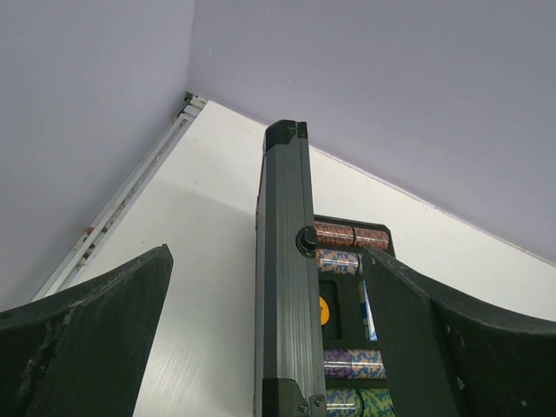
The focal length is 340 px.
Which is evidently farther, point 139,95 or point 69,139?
point 139,95

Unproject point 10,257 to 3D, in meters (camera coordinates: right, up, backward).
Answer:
(-0.324, -0.054, -0.403)

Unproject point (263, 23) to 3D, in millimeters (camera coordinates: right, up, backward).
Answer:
(-30, 331, -593)

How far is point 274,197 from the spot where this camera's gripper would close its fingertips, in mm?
195

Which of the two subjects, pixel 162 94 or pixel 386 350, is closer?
pixel 386 350

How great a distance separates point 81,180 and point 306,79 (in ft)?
1.406

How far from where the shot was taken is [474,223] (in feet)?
2.629

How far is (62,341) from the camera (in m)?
0.077

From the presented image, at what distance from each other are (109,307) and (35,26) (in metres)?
0.324

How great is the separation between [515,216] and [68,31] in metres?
0.868

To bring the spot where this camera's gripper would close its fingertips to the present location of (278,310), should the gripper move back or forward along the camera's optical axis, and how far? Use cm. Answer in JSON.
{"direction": "forward", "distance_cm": 13.2}

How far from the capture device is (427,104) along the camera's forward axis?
0.615 metres

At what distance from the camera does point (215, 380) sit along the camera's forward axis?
0.467 meters

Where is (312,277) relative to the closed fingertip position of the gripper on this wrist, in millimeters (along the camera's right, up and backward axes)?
(35, -39, -156)

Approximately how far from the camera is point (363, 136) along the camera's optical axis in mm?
710

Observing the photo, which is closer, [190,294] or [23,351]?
[23,351]

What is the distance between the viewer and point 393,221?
72.6 cm

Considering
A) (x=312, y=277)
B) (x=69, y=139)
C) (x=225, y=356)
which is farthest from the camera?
(x=225, y=356)

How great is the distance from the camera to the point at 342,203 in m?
0.707

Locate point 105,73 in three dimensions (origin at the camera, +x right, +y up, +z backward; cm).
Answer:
(-22.4, 17.9, -43.2)

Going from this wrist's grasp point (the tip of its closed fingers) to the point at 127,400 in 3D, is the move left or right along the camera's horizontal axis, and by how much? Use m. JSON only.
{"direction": "left", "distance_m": 0.043}

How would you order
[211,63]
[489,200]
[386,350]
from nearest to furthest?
1. [386,350]
2. [211,63]
3. [489,200]

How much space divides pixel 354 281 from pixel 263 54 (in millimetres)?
445

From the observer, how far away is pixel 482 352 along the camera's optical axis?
0.202 feet

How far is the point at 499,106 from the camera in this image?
0.577 metres

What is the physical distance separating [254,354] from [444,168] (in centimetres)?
53.2
